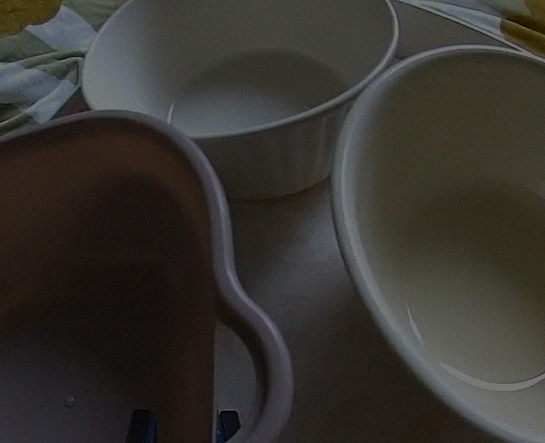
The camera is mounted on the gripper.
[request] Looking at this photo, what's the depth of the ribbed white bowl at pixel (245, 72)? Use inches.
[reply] 7.6
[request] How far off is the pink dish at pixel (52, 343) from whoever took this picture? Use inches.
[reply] 5.7
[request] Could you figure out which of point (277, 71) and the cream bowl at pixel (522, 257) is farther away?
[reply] point (277, 71)
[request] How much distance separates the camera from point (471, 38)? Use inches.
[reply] 6.0
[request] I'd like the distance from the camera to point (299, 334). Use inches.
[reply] 5.4
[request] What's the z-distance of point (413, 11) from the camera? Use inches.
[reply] 6.3
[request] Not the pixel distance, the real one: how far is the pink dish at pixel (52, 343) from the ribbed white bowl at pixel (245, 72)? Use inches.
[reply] 5.6
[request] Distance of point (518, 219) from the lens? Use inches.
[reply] 5.2
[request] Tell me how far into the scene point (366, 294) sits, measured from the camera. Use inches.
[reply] 3.4
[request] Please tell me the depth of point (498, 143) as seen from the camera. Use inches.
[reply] 4.9
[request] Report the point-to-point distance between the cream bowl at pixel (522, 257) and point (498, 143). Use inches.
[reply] 1.5
